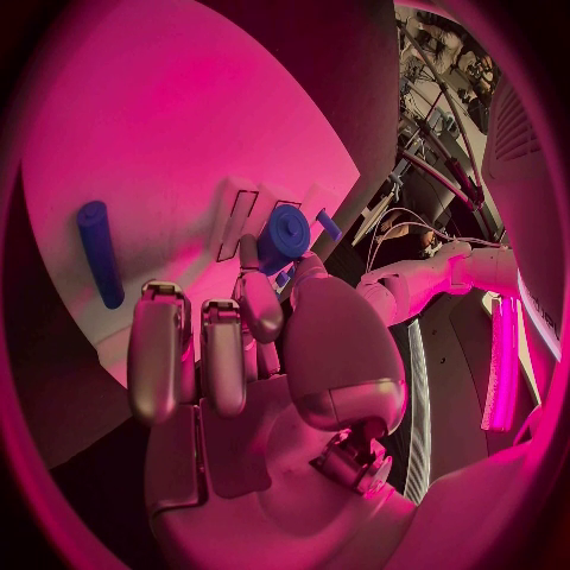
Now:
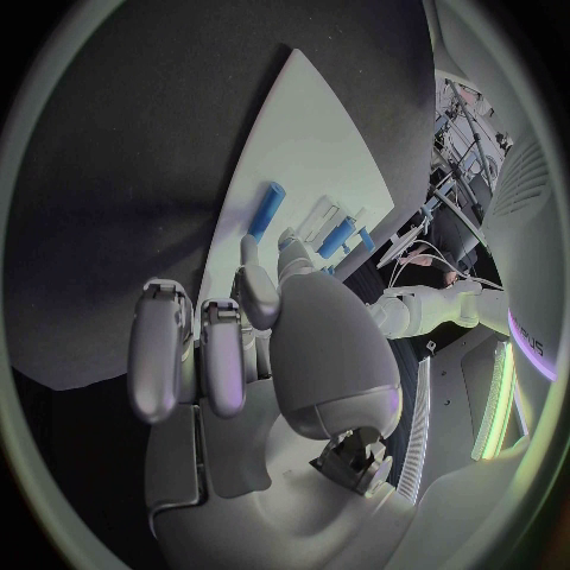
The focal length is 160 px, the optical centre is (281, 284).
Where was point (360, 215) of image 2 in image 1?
[311, 195]
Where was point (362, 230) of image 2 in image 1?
[321, 215]
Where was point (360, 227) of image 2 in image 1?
[317, 211]
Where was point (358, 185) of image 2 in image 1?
[292, 148]
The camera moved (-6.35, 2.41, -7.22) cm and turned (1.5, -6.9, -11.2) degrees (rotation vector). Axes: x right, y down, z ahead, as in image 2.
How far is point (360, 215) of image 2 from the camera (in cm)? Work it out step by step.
Match in image 1: (311, 195)
Lens distortion: too large to triangulate
Estimated depth ≈ 24.7 cm
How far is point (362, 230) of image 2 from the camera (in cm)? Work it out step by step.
Match in image 1: (321, 215)
Lens distortion: too large to triangulate
Estimated depth ≈ 29.4 cm
